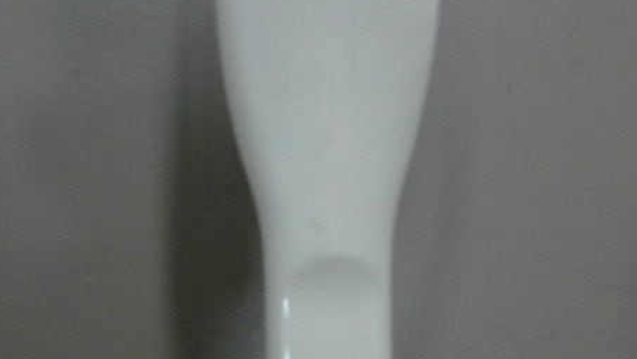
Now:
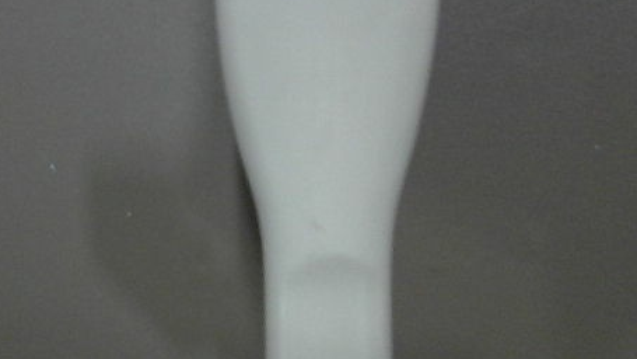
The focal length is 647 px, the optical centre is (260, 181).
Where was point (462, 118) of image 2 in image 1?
[450, 283]
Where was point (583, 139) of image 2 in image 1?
[514, 291]
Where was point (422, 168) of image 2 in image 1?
[430, 312]
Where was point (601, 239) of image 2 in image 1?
[528, 345]
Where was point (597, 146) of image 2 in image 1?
[521, 294]
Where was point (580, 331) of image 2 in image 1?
out of view
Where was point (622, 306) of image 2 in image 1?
out of view
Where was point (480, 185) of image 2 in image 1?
[463, 320]
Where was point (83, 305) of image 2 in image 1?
out of view
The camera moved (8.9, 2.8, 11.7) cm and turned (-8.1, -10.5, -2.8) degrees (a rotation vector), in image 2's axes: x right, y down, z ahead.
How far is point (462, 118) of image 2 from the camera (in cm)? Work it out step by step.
In image 1: (450, 283)
Lens distortion: small
Without the rotation = (450, 283) rotated by (8.1, 10.5, 2.8) degrees = (581, 207)
Shift in x = 581 - 462 = 119 px
Pixels from centre = 581 - 260 = 321 px
Depth = (focal length * move right - pixels from centre * move ahead) / shift = (647 * 8.9 - 321 * 11.7) / 119 = (5758.3 - 3755.7) / 119 = 2002.6 / 119 = 16.8 cm
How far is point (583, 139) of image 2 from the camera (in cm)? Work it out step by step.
In image 1: (514, 291)
Lens distortion: small
Without the rotation = (514, 291) rotated by (8.1, 10.5, 2.8) degrees = (654, 220)
Shift in y = 220 - 139 = 81 px
Pixels from centre = 220 - 181 = 39 px
Depth = (focal length * move down - pixels from centre * move ahead) / shift = (647 * 2.8 - 39 * 11.7) / 81 = (1811.6 - 456.3) / 81 = 1355.3 / 81 = 16.7 cm
